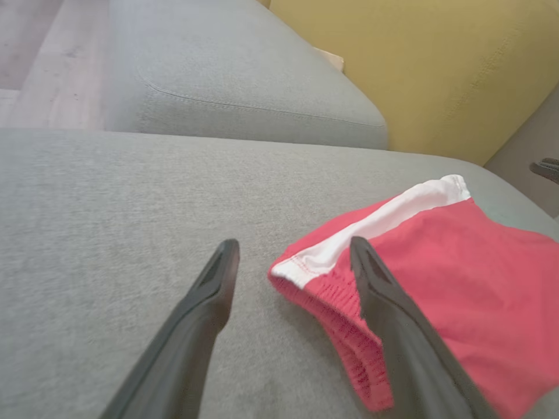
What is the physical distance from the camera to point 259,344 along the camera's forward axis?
0.147 meters

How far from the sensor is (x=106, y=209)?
0.183 m

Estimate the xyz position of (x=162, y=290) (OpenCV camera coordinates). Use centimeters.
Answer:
(-6.3, 4.4, 15.3)

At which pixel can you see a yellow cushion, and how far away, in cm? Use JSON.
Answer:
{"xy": [426, 63], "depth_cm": 63.5}

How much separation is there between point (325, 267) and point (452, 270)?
0.316ft

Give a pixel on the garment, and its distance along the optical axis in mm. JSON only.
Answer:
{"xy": [473, 280], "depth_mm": 181}

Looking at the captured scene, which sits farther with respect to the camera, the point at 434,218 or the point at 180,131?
the point at 180,131

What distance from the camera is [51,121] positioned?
0.811 metres

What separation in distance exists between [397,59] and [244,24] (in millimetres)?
391

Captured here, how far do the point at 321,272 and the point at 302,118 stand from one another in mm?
430

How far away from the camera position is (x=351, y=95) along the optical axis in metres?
0.654

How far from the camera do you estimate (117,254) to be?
16.1 cm

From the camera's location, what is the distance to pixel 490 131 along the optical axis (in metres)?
0.660

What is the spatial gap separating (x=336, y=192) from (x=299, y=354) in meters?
0.166

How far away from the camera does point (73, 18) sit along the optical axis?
1.381 m

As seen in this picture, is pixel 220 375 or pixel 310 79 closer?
pixel 220 375

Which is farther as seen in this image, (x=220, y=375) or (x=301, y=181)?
(x=301, y=181)

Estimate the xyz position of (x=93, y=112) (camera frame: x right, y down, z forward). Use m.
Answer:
(-0.576, -0.302, 0.903)

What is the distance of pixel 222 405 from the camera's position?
12.3cm
